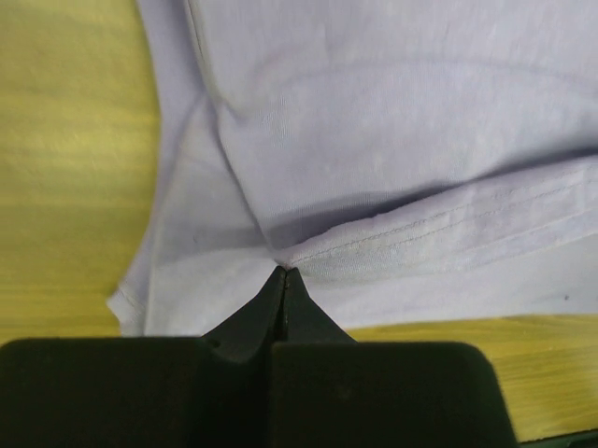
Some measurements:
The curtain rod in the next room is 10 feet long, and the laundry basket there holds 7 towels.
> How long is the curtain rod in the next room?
10 feet
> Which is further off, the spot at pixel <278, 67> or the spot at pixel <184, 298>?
The spot at pixel <184, 298>
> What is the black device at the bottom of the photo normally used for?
It is used for gripping and holding things.
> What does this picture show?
A black gripper is at the edge of a pale lavender-grey piece of fabric lying on a yellowish wood-grain surface.
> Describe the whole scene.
A pale lavender-grey cloth with folds and a stitched hem lies across a yellowish surface with a wood grain. The dark jaws of a gripper come in from the bottom, with their tips meeting at the edge of the cloth. A small dark green area shows in the bottom right corner.
